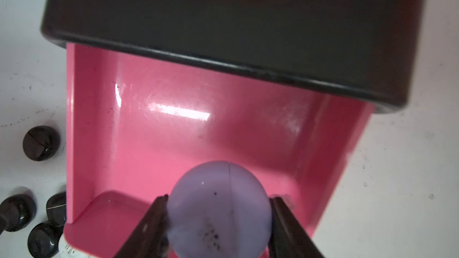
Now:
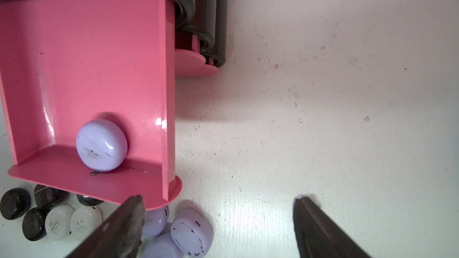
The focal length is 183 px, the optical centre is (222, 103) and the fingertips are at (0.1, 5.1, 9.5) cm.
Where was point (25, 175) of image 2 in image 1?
[80, 238]
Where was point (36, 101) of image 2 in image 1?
[101, 144]
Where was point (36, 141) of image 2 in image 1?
[92, 188]
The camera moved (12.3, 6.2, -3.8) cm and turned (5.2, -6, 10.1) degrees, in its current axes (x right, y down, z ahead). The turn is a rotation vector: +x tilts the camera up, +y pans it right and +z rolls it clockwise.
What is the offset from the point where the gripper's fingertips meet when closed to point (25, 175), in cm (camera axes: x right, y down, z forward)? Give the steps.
In image 1: (80, 238)
Lens distortion: small
Without the rotation = (80, 238) rotated by (-5.2, 6, -10.1) degrees = (126, 277)
Disparity in y = 277 − 175 = 102 px
Pixels from centre = 277 − 103 = 174 px
Depth = (focal length × move down − pixels from centre × move ahead) ÷ disparity = (183 × 6.2 − 174 × (-3.8)) ÷ 102 = (1134.6 − (-661.2)) ÷ 102 = 1795.8 ÷ 102 = 17.6 cm
Right of the camera ≈ -19.0 cm
Down from the camera ≈ 6.4 cm
Offset = (right, down, depth) − fingertips = (-19.0, 6.4, 17.6) − (0.1, 5.1, 9.5) = (-19.1, 1.3, 8.1) cm
Is that point where the fingertips would close? no
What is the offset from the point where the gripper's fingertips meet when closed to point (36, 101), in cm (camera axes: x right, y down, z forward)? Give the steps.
In image 1: (101, 144)
Lens distortion: small
Without the rotation = (101, 144) rotated by (-5.2, 6, -10.1) degrees = (134, 177)
Disparity in x = 134 − 36 = 98 px
Pixels from centre = 134 − 222 = -88 px
Depth = (focal length × move right − pixels from centre × move ahead) ÷ disparity = (183 × 12.3 − (-88) × (-3.8)) ÷ 98 = (2250.9 − 334.4) ÷ 98 = 1916.5 ÷ 98 = 19.6 cm
Right of the camera = (x − centre x) × depth ÷ focal length = (36 − 222) × 19.6 ÷ 183 = -19.9 cm
Down from the camera = (y − centre y) × depth ÷ focal length = (101 − 103) × 19.6 ÷ 183 = -0.2 cm
Offset = (right, down, depth) − fingertips = (-19.9, -0.2, 19.6) − (0.1, 5.1, 9.5) = (-20.0, -5.3, 10.1) cm
Is that point where the fingertips would close? no
